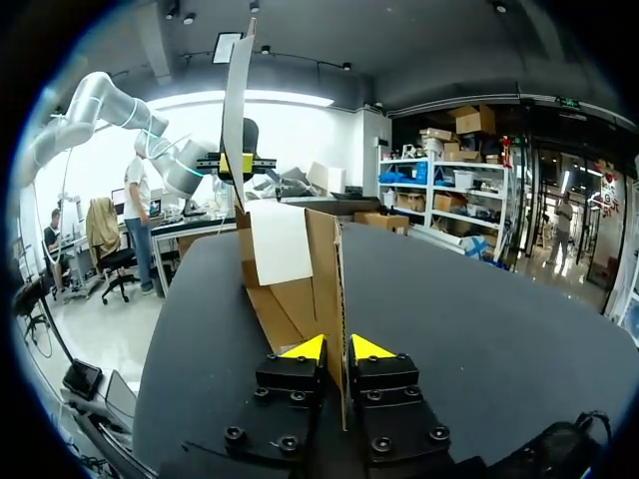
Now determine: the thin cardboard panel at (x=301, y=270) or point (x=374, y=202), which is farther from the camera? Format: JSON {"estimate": "point (x=374, y=202)"}
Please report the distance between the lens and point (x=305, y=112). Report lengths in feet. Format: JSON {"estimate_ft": 9.7}
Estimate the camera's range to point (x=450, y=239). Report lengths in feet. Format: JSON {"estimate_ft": 7.4}
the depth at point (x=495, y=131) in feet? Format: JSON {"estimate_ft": 5.8}
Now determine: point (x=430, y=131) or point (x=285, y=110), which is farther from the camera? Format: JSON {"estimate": "point (x=285, y=110)"}
